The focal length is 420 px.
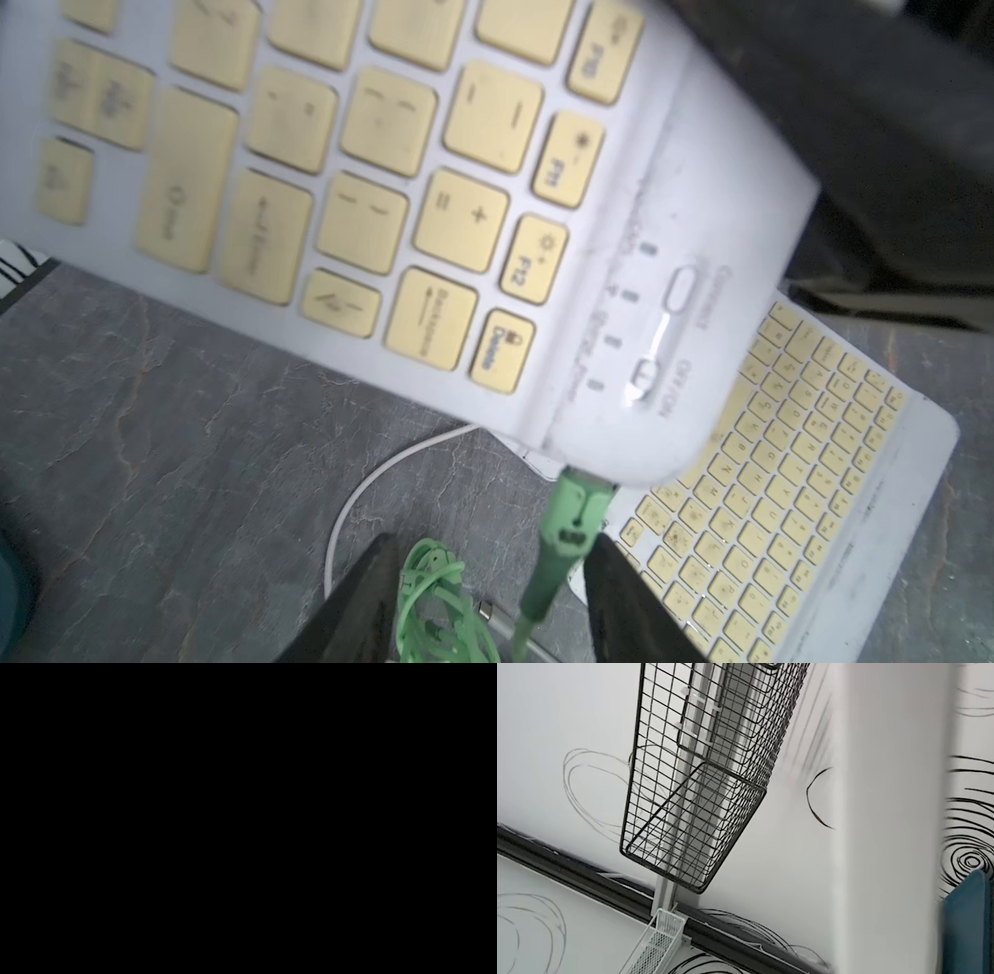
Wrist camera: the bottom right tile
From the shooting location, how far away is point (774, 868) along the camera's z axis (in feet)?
2.427

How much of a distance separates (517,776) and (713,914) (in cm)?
39.5

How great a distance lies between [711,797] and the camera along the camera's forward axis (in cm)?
58.0

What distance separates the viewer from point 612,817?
31.44 inches

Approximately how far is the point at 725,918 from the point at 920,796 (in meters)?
0.881

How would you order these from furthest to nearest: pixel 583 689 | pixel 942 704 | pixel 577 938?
pixel 577 938 → pixel 583 689 → pixel 942 704

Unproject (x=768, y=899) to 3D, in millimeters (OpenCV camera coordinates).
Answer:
(49, 132, 808)

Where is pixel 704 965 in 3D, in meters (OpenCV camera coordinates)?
(-0.058, 0.244, 0.880)

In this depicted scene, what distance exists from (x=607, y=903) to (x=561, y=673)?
1.409ft

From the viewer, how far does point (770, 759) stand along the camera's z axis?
54.6cm

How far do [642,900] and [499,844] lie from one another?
0.264 metres

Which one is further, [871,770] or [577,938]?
[577,938]

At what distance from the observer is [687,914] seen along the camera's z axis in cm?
90.9

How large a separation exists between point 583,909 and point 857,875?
2.998ft

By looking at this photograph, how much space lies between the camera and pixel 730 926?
901 mm

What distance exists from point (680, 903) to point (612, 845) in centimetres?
16.5

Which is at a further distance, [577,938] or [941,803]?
[577,938]

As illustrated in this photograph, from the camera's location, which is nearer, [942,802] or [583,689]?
[942,802]

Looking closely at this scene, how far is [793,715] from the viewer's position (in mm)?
524

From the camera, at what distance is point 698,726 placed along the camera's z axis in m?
0.528

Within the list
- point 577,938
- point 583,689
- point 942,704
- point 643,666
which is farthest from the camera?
point 577,938

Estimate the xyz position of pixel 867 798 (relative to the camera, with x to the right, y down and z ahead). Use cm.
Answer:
(1.3, -0.2, 4.3)

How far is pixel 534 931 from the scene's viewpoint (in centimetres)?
87.6
